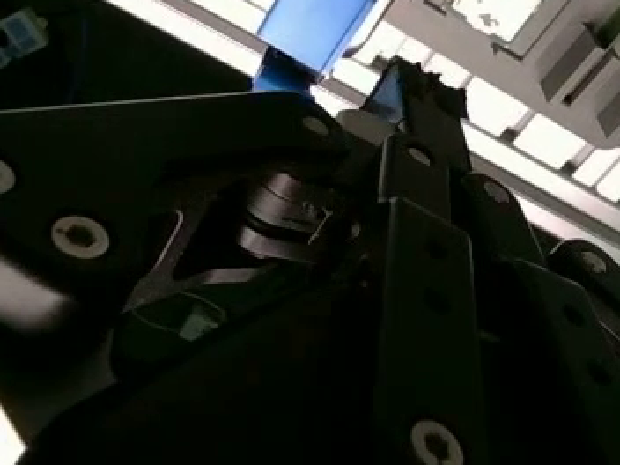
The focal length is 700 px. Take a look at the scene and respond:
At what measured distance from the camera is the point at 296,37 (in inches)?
6.77

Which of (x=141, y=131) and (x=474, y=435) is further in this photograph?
(x=141, y=131)

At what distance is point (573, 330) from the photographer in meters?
0.090

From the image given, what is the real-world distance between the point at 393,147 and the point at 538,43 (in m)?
0.223

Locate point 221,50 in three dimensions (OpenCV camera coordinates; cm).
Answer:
(-4.5, -9.3, 35.0)

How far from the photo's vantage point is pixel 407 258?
89 millimetres

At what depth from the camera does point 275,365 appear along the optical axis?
0.077 meters

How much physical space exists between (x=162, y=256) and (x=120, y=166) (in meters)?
0.016

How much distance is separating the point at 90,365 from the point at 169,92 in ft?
4.191

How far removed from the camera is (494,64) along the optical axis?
325 mm

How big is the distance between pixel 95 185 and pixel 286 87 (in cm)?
10.2

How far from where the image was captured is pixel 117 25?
1230 millimetres

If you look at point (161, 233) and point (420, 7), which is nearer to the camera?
point (161, 233)

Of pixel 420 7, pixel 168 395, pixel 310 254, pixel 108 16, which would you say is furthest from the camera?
pixel 108 16

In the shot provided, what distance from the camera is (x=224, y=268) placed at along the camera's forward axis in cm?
11.1

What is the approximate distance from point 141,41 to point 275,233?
1.219m

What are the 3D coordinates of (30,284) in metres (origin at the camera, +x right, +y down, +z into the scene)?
(-0.027, 0.005, 0.070)

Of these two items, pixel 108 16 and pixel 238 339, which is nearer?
pixel 238 339

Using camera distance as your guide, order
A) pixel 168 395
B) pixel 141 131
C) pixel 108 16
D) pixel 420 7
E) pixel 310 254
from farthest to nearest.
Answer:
1. pixel 108 16
2. pixel 420 7
3. pixel 310 254
4. pixel 141 131
5. pixel 168 395

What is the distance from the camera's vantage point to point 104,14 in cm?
122.1

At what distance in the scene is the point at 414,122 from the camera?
142mm

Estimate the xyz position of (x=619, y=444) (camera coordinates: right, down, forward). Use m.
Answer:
(0.033, 0.023, 0.075)

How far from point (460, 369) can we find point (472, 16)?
25.9cm
